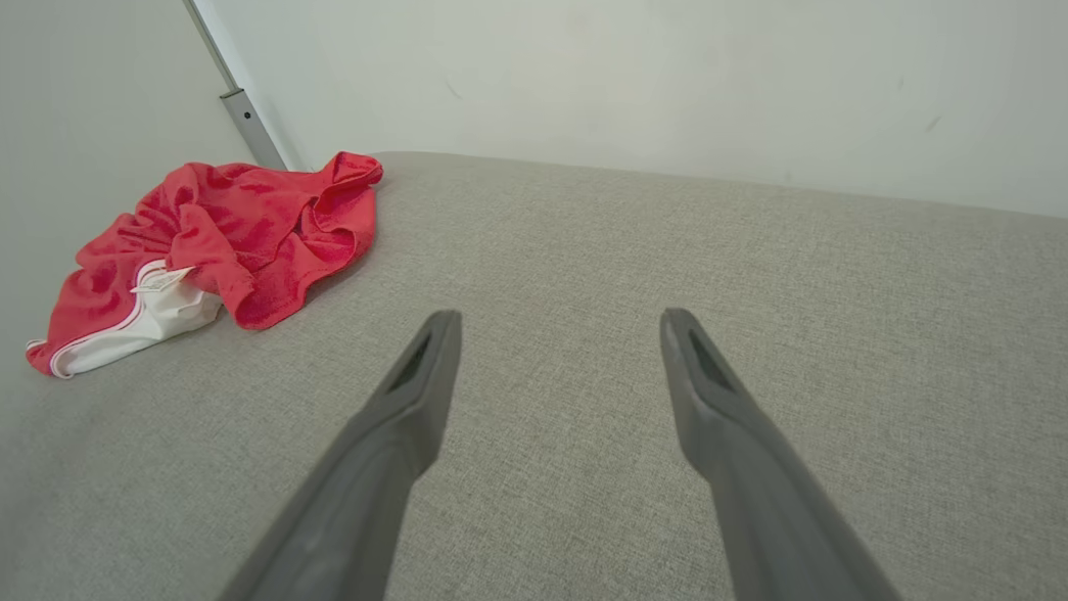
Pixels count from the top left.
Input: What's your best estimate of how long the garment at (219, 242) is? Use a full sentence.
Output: The object referred to as the garment at (219, 242) is roughly 25 centimetres long.
